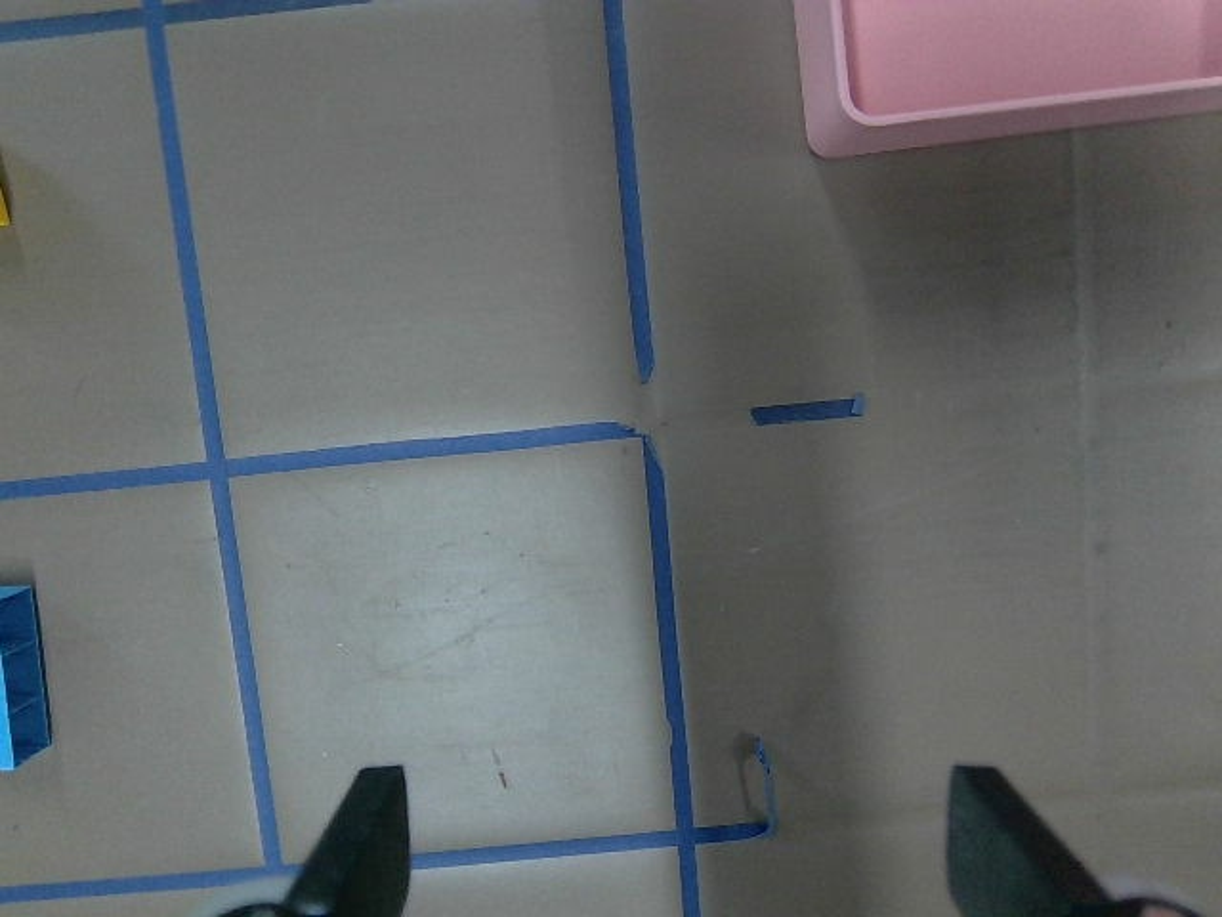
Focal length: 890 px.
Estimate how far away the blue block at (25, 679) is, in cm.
48.6
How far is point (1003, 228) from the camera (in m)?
0.48
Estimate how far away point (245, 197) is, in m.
0.47
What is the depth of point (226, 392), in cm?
48.6
